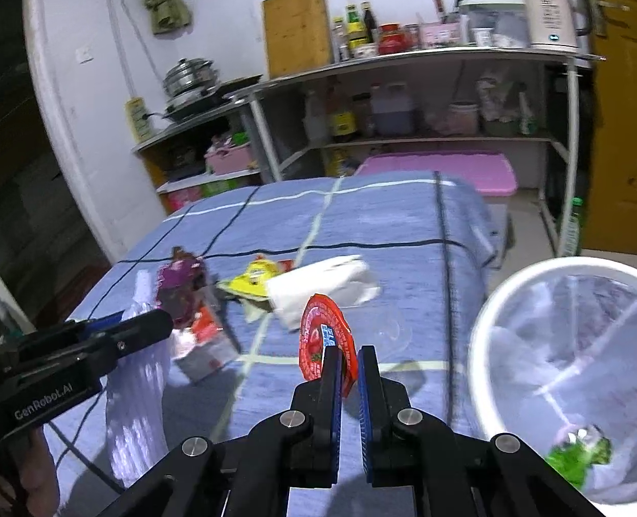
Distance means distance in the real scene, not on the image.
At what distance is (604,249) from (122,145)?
212.1cm

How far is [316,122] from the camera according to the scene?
123.2 centimetres

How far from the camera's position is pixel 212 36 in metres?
1.297

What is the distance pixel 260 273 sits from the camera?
1.010ft

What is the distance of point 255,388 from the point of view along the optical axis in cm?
22.6

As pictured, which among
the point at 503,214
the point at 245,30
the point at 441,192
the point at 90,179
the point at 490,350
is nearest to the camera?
the point at 490,350

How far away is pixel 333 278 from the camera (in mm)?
254

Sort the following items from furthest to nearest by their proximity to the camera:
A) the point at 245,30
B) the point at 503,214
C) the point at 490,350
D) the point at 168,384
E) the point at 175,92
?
the point at 175,92, the point at 245,30, the point at 503,214, the point at 168,384, the point at 490,350

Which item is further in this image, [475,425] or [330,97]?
[330,97]

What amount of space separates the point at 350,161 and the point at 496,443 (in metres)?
1.376

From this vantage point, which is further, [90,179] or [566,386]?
[90,179]

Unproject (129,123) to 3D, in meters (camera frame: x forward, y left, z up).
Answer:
(1.231, 0.928, 0.665)

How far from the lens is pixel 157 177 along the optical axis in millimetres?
1414

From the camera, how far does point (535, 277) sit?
0.234 metres

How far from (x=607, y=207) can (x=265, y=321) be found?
1.182 metres

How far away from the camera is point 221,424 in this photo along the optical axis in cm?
20.5

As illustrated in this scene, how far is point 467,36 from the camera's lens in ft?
2.860

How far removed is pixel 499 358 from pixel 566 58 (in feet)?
2.749

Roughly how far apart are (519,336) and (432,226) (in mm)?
158

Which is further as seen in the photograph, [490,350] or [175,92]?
[175,92]

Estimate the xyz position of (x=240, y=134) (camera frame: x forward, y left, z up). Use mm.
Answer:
(1089, 297, 462)

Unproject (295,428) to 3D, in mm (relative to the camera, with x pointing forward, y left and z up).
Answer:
(70, 6, -42)

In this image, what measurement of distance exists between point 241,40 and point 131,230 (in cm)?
108.1
